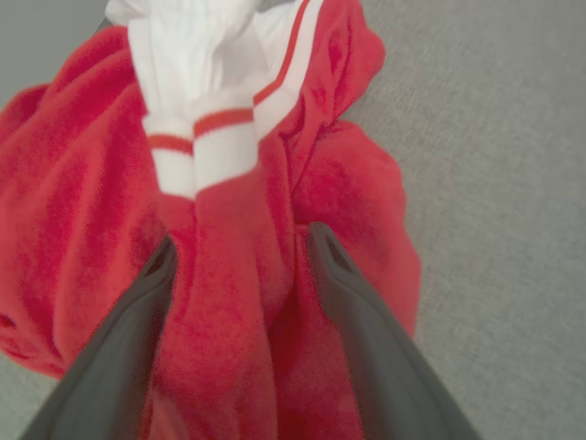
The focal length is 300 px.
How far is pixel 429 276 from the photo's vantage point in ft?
0.510

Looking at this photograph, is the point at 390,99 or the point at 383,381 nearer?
the point at 383,381

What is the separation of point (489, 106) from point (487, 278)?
92 mm

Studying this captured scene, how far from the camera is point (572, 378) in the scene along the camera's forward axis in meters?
0.156

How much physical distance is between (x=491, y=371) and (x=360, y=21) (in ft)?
0.622

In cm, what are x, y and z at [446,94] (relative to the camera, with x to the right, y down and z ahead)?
(8.3, -6.9, 16.8)

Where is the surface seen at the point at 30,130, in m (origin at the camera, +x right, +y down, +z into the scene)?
(-0.108, -0.037, 0.109)

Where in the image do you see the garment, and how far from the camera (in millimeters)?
(57, 201), 110 millimeters

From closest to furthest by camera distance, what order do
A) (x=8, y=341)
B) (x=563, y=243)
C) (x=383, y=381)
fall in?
(x=383, y=381) < (x=8, y=341) < (x=563, y=243)

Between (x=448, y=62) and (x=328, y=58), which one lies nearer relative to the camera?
(x=328, y=58)

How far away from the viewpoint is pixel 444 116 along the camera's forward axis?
6.54 inches

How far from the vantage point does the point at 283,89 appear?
12.8cm

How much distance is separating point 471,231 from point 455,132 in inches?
2.10

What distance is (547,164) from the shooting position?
0.551ft

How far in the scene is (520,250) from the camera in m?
0.160

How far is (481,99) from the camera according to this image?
0.170m

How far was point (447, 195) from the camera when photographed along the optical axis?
0.161 metres

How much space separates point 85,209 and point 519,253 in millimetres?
204
